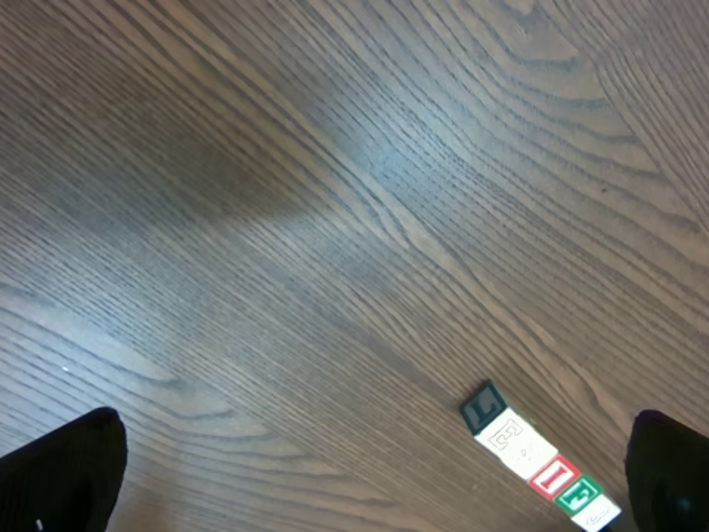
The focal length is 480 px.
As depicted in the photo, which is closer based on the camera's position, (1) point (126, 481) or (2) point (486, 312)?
(1) point (126, 481)

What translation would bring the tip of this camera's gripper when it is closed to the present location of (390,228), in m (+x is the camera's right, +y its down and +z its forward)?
(0.018, -0.055, 0.176)

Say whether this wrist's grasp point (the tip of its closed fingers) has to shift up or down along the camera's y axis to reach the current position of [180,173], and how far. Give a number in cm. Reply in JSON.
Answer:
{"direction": "up", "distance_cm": 8.0}

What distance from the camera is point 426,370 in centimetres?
31.0

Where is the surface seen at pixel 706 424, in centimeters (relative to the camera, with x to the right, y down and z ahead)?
(28.5, 12.9, 37.5)

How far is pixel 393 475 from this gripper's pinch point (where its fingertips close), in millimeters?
269

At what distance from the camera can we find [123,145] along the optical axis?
0.23 metres

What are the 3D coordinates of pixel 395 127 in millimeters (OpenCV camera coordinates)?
(22, -73, 252)

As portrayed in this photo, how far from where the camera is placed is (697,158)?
289 mm

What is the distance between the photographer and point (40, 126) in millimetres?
226

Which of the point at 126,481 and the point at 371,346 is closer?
the point at 126,481

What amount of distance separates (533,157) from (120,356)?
0.26m

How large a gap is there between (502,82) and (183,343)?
0.23 metres

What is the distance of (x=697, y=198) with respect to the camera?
298 mm

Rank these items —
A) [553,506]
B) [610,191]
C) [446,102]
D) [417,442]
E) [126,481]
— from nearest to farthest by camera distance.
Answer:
1. [126,481]
2. [446,102]
3. [610,191]
4. [417,442]
5. [553,506]

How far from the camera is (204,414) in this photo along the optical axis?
0.29m

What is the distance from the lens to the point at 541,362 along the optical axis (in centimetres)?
32.3

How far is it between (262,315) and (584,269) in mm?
204

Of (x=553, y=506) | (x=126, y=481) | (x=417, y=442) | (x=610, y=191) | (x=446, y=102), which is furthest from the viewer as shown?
(x=553, y=506)

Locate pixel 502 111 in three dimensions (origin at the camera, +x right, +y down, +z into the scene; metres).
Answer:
(0.081, -0.084, 0.259)

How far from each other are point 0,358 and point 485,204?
28.0cm

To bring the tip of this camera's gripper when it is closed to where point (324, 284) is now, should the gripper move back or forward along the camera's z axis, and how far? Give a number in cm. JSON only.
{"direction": "forward", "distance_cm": 18.2}

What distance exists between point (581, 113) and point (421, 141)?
0.310ft

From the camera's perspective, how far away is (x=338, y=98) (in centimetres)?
24.3

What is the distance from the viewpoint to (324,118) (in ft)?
0.80

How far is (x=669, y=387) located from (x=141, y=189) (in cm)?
38.6

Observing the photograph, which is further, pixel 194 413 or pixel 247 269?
pixel 194 413
